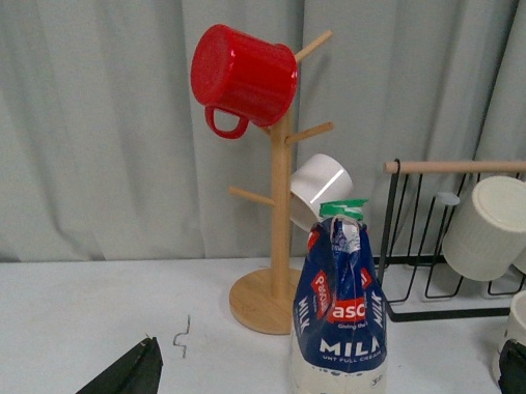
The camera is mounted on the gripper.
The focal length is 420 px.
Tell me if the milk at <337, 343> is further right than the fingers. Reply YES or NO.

YES

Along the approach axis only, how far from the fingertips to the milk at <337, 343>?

about 13.0 cm

